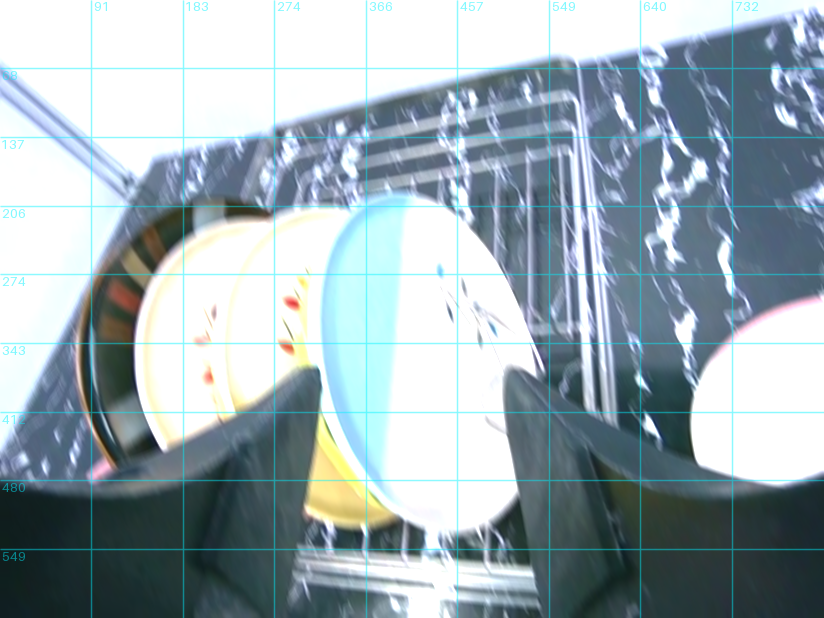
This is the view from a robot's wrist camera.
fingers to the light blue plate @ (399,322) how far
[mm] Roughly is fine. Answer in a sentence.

The straight-line distance between the gripper tips and the light blue plate @ (399,322) is 141 mm.

